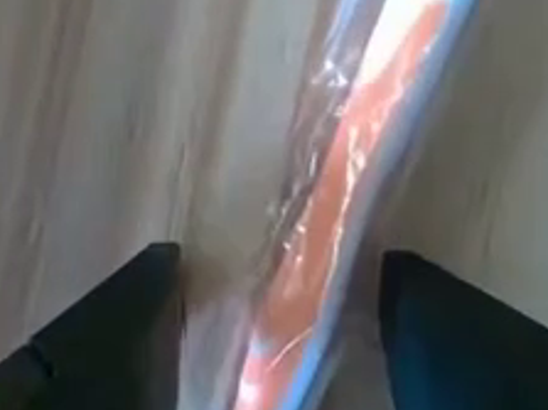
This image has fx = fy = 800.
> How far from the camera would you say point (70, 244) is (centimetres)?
10.5 cm
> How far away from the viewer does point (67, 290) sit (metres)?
0.106 m
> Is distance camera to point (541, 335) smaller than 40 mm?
no
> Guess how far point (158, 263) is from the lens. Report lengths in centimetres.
9.9 cm
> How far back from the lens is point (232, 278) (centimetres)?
10.8 cm
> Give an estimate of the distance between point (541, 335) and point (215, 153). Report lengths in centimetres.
4.8 cm
